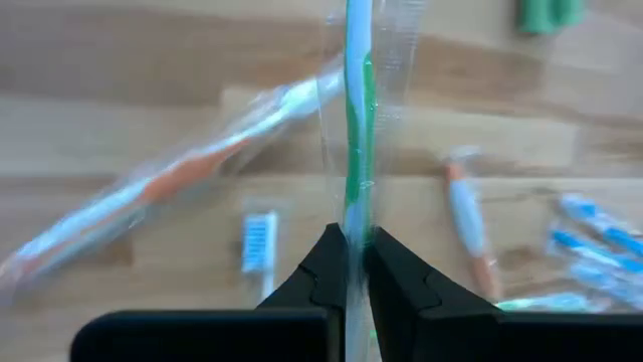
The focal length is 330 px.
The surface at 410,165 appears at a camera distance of 20.7 cm.
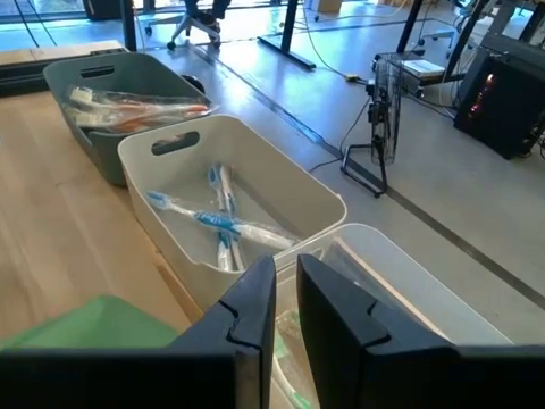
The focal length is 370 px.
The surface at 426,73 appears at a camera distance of 289.5 cm.
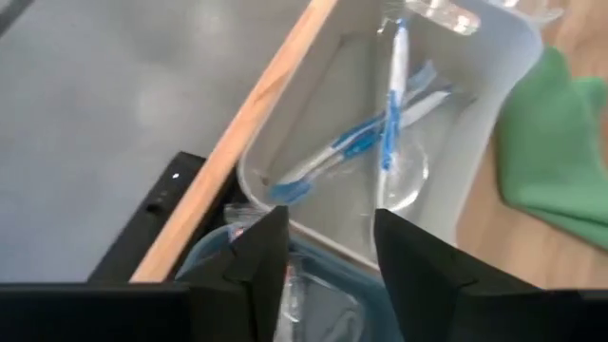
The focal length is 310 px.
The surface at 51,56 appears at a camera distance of 117.3 cm.
